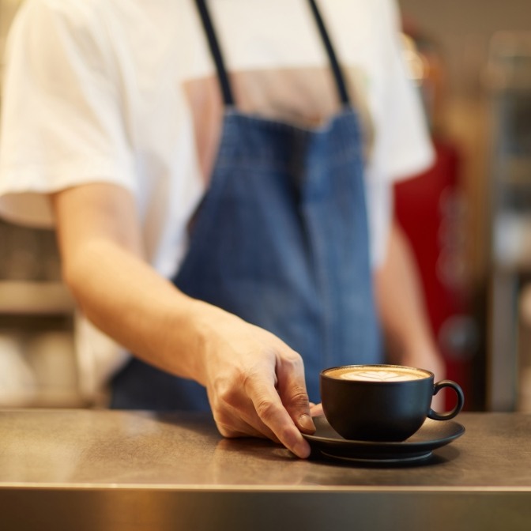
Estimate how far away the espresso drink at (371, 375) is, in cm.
122.7
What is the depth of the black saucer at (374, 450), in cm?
117.9
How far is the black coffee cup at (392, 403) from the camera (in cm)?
117.7
